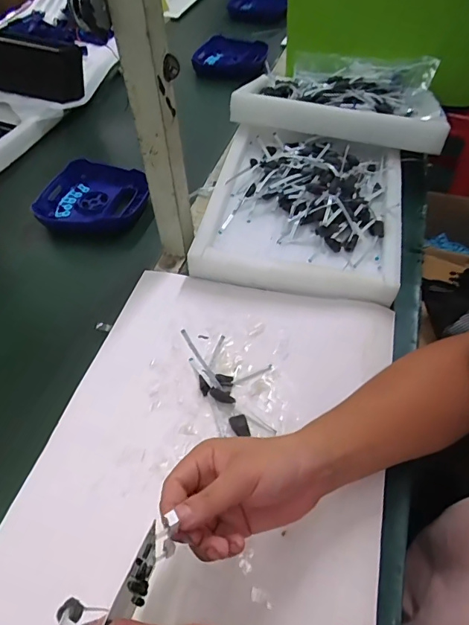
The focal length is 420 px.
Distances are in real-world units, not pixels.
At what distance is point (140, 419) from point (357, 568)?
10.52 inches

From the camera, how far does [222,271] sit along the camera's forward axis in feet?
1.944

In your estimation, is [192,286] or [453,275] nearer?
[192,286]

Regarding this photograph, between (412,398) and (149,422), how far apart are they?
0.933 feet

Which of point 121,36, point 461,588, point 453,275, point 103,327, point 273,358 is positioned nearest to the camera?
point 461,588

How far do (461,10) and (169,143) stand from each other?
0.563 m

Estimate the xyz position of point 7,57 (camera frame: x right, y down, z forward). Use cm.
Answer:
(-45.3, -50.8, 84.2)

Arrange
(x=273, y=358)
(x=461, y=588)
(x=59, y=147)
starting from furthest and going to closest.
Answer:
(x=59, y=147) > (x=273, y=358) > (x=461, y=588)

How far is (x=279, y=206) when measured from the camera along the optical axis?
66.1 centimetres

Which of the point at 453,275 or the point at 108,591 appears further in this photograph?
the point at 453,275

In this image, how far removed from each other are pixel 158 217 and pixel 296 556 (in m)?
0.448

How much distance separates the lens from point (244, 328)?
56.3cm

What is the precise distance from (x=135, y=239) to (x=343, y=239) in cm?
33.4

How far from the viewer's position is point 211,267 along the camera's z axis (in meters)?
0.594

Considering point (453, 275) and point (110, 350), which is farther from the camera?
point (453, 275)

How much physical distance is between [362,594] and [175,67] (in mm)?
558

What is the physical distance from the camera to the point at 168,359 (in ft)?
1.760

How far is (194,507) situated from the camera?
0.311 m

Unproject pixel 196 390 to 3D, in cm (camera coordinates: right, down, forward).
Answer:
(-4.6, 9.5, 51.1)

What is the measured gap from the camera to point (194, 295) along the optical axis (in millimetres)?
600

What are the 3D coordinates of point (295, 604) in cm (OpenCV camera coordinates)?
(5.4, 26.2, 37.9)

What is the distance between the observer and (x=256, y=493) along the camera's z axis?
1.073 ft

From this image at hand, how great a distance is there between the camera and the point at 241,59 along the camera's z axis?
1.000m
